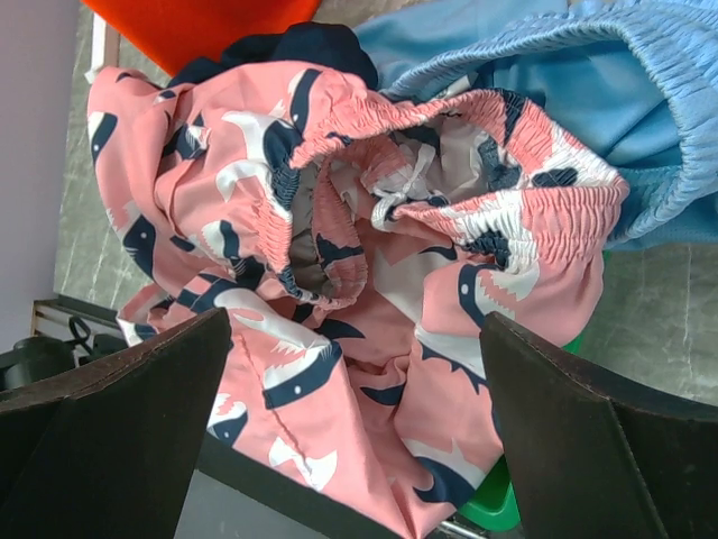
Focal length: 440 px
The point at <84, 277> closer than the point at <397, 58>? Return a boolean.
False

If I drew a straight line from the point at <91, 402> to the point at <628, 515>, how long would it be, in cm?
9.1

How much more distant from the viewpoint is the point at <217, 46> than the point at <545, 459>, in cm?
30.0

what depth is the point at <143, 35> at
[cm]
34.8

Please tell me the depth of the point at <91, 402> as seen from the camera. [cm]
7.7

